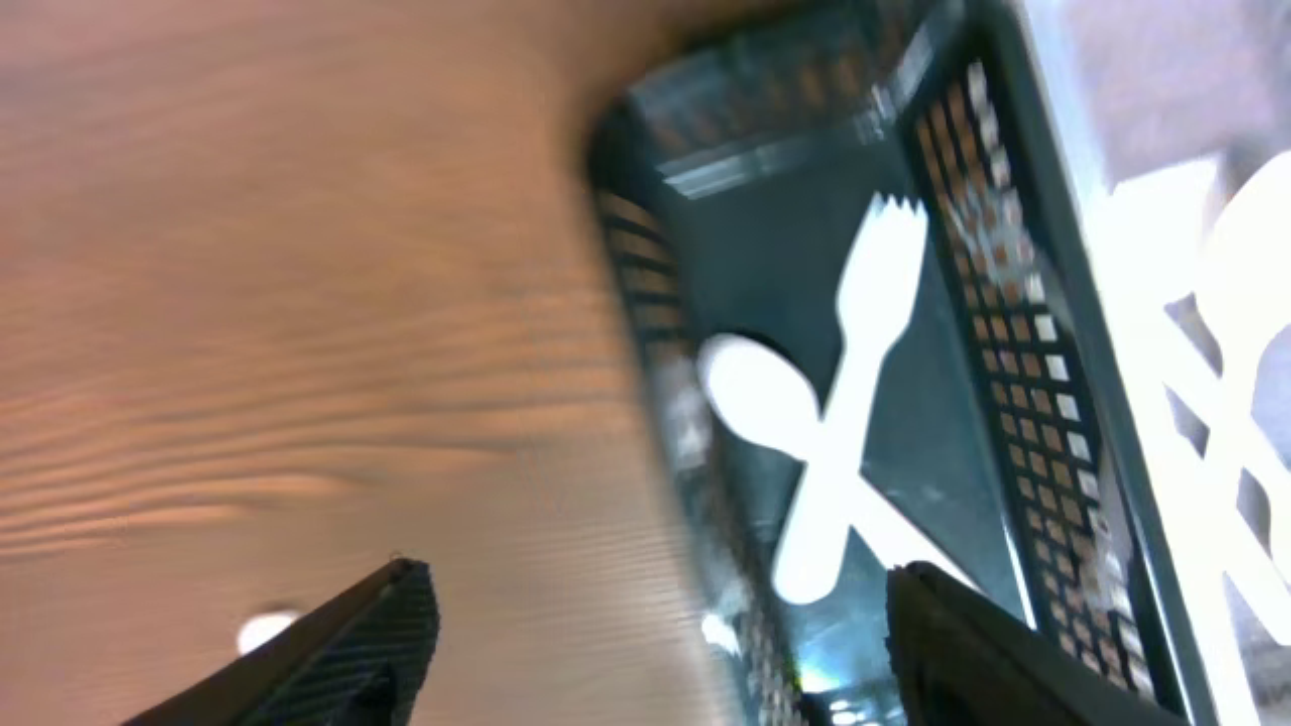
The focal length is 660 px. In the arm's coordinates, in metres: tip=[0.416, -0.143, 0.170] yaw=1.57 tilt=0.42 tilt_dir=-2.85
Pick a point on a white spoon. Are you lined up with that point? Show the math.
White spoon: at (759, 392)
Where the gripper would land: (695, 448)
Gap right in the image ≈ 0.022 m
Gap up in the image ≈ 0.013 m
Image right, in the arm's axes = (cos(yaw), sin(yaw)) = (cos(1.57), sin(1.57)) = (0.001, 1.000)
Image up, in the arm's axes = (-sin(yaw), cos(yaw)) = (-1.000, 0.001)
Move = gap right × image right + gap up × image up = 0.022 × (0.001, 1.000) + 0.013 × (-1.000, 0.001) = (-0.013, 0.022) m
New position = tip + move = (0.416, -0.143) + (-0.013, 0.022) = (0.403, -0.121) m
Length of the move = √((-0.013)² + 0.022²) = 0.026 m
Lined up (within 0.02 m)? 0.026 ≥ 0.02, so no
